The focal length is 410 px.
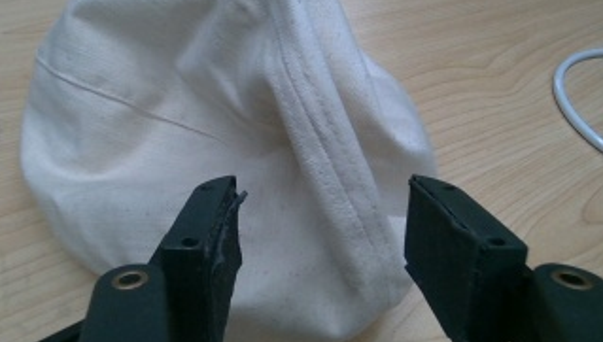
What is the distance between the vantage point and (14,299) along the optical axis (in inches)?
6.29

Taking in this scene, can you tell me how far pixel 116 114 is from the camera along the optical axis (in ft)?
0.597

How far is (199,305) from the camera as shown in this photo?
0.234ft

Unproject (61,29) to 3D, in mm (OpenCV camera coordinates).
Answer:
(-106, -63, 177)

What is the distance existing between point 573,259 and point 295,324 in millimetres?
144

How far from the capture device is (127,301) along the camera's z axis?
6.2cm

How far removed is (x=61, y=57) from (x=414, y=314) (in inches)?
7.49

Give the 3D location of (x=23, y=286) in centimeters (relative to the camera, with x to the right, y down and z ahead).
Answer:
(-11.7, 4.8, 16.4)

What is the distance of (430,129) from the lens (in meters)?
0.248

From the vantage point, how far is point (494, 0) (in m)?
0.355

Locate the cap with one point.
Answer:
(227, 138)

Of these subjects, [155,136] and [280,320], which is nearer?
[280,320]

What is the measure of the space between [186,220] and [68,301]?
0.387 ft

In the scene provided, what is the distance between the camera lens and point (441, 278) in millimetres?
85

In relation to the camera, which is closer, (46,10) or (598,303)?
(598,303)

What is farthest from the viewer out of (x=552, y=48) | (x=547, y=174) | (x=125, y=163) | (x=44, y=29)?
(x=552, y=48)

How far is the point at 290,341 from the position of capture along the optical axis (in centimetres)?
14.7

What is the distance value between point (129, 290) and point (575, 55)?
343 millimetres
